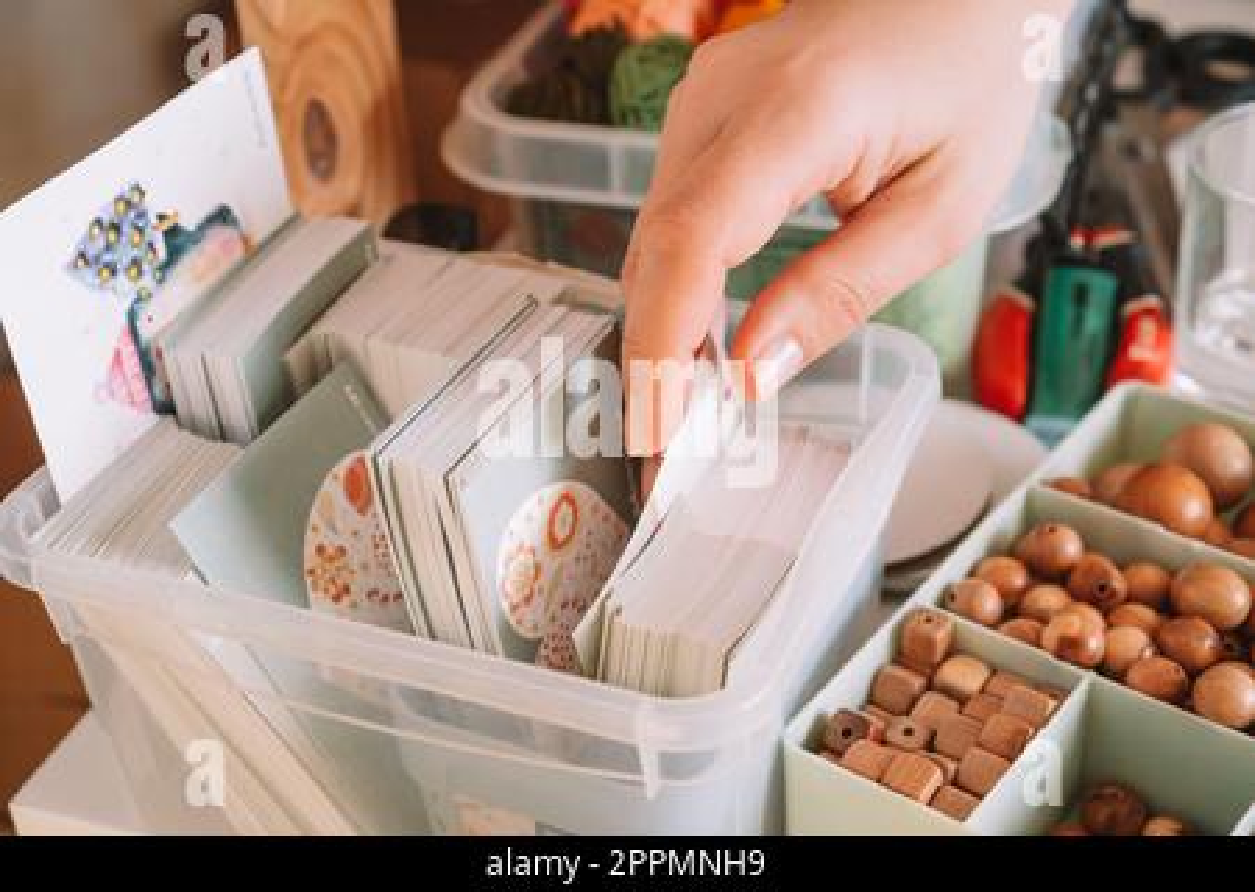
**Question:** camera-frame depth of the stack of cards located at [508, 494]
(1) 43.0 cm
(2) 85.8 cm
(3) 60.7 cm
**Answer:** 3

